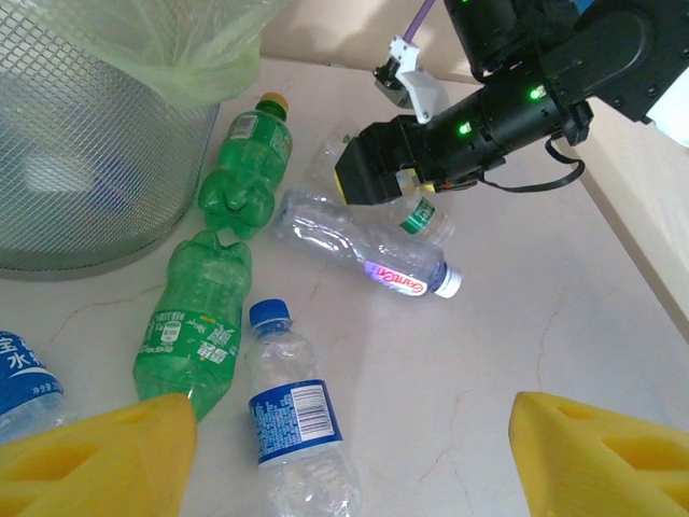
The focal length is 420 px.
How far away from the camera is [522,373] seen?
1.417 ft

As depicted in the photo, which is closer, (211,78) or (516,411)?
(516,411)

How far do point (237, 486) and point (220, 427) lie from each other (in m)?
0.04

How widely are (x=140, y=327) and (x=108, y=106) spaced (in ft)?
0.59

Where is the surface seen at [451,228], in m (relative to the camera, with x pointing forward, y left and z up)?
(0.443, -0.111, 0.030)

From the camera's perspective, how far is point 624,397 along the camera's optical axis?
0.47 metres

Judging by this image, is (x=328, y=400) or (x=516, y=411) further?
(x=328, y=400)

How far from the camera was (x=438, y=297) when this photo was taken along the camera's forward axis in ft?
1.43

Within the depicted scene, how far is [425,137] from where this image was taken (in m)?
0.34

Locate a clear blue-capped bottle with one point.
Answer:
[296, 414]

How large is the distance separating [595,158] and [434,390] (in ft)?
1.90

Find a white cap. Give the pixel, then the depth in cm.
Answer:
[449,283], 39.5 cm

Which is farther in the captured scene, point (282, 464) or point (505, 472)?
point (505, 472)

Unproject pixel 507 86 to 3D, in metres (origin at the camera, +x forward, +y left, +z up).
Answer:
(0.290, -0.112, 0.118)

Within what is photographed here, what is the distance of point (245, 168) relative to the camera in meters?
0.35

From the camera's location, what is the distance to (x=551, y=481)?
7.7cm

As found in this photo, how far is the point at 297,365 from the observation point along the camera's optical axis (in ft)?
0.95

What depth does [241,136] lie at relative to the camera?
0.36m

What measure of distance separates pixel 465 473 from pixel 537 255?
297 mm
